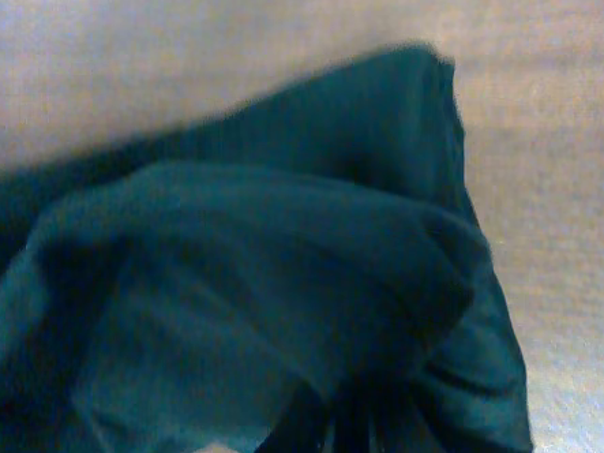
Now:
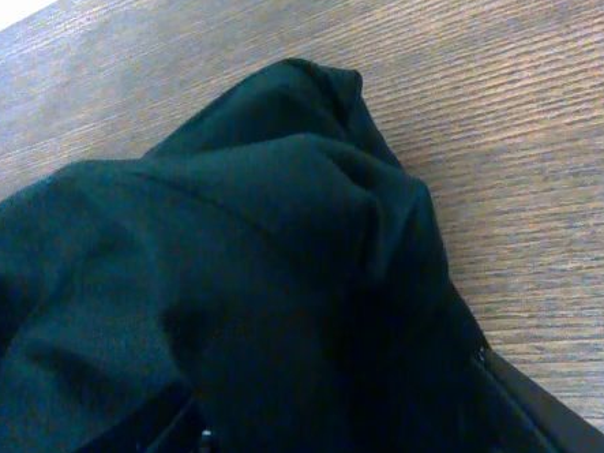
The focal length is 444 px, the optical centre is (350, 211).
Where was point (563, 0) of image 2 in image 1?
[566, 53]
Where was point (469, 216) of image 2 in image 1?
[486, 163]
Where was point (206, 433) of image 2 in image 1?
on the gripper
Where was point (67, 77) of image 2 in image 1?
[206, 12]
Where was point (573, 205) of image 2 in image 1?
[545, 167]
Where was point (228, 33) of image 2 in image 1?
[346, 15]
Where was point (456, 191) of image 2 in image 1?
[481, 148]
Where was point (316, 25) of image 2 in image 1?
[412, 26]
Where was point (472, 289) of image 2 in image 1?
[479, 204]
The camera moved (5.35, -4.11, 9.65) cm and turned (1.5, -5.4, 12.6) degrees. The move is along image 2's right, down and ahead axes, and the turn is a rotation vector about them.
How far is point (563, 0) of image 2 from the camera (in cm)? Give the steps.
In image 1: (566, 53)
Lens distortion: small
Without the rotation = (566, 53) rotated by (-1.5, 5.4, -12.6) degrees = (576, 9)
Disparity in x = 576 − 563 = 13 px
Pixels from centre = 576 − 350 = 226 px
Depth = (focal length × move right − pixels from centre × move ahead) ÷ disparity = (444 × 5.35 − 226 × 9.65) ÷ 13 = (2375.4 − 2180.9) ÷ 13 = 194.5 ÷ 13 = 15.0 cm
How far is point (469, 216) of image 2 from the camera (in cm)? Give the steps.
In image 1: (486, 163)
Lens distortion: small
Without the rotation = (486, 163) rotated by (-1.5, 5.4, -12.6) degrees = (519, 139)
Disparity in y = 139 − 216 = -77 px
Pixels from centre = 139 − 211 = -72 px
Depth = (focal length × move down − pixels from centre × move ahead) ÷ disparity = (444 × (-4.11) − (-72) × 9.65) ÷ (-77) = (-1824.84 − (-694.8)) ÷ (-77) = -1130.04 ÷ (-77) = 14.7 cm
